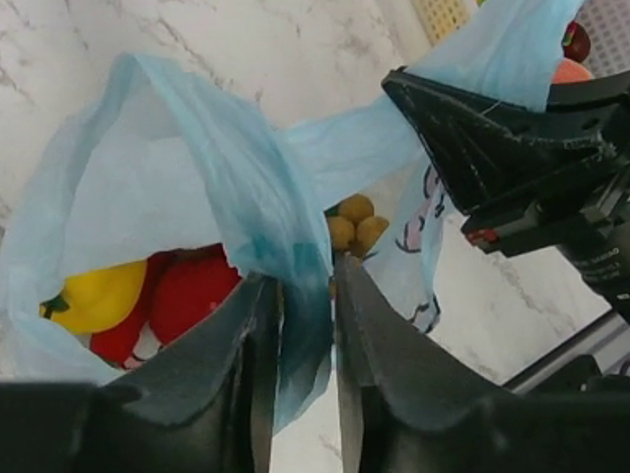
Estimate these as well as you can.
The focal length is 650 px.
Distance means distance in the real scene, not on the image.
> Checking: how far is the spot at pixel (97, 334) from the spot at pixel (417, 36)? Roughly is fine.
18 inches
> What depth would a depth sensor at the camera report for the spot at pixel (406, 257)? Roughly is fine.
14 inches
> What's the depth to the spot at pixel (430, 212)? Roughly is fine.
14 inches
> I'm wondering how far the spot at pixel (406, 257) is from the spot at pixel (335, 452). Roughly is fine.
11 inches
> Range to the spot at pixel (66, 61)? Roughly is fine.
21 inches
